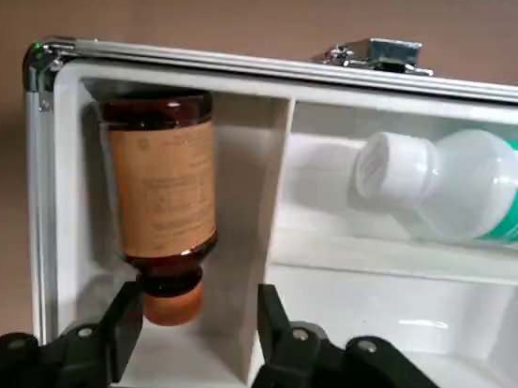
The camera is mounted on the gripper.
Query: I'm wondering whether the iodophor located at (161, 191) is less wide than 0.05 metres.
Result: Yes.
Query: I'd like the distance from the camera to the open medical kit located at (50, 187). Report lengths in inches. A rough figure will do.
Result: 5 inches.
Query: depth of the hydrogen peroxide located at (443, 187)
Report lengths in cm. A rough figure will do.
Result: 14 centimetres.
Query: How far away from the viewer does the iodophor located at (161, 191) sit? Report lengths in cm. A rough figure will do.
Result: 13 centimetres.
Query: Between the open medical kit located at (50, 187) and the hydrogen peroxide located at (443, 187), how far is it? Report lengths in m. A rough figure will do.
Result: 0.15 metres.
